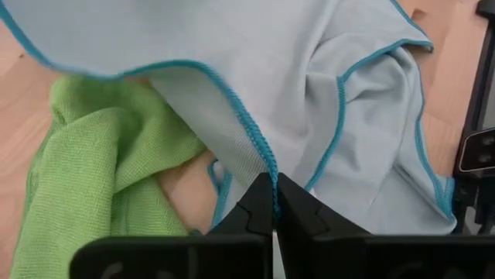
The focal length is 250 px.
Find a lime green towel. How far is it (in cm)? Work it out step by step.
Pixel: (119, 138)
Endpoints: (29, 172), (164, 197)
Size in the image = sqrt((164 - 29)**2 + (197 - 172)**2) = 137 px
True size ~ 10.7 cm
Depth = focal length * true size / size in the image = 250 * 10.7 / 137 = 19.5 cm
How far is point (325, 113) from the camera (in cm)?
22.1
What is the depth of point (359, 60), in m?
0.24
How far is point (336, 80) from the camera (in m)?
0.23
